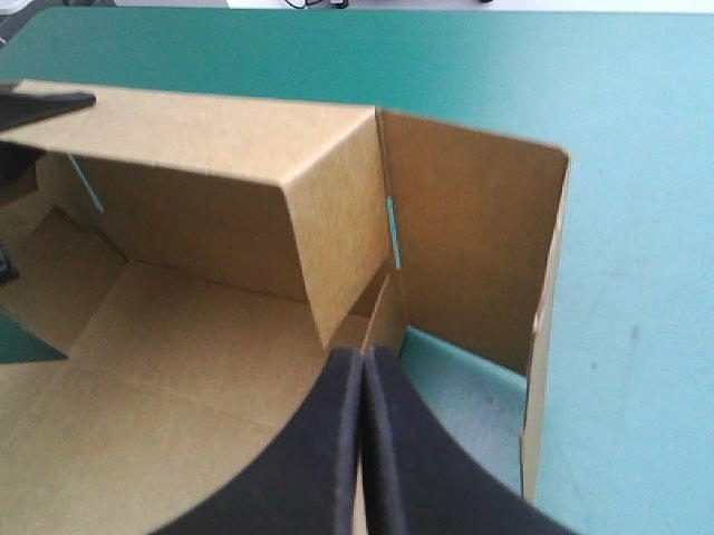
Please estimate the fingertips' distance from the box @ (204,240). Reply in plain English. The fingertips are 33.8 centimetres from the box.
